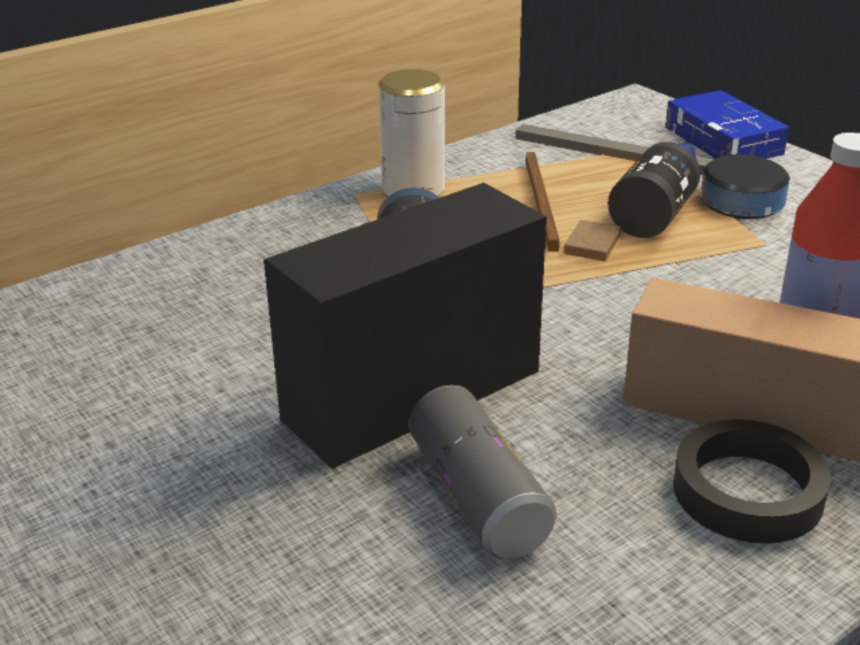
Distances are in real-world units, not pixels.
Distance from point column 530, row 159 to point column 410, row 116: 171 millimeters
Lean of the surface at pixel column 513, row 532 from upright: 0 deg
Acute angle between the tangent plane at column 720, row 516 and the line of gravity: 0 deg
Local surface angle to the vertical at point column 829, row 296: 0 deg
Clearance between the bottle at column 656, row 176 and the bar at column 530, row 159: 53 millimeters
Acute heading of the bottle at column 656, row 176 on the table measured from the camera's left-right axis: 62 deg
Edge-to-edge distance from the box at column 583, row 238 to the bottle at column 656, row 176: 5 millimeters
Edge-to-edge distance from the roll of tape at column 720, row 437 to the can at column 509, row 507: 97 millimeters
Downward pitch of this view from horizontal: 33 deg
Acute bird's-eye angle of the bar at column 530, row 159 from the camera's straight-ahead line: 2 deg
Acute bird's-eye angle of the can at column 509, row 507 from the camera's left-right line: 68 deg
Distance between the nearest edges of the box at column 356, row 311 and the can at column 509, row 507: 16 millimeters
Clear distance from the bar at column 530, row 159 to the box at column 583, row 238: 5 millimeters
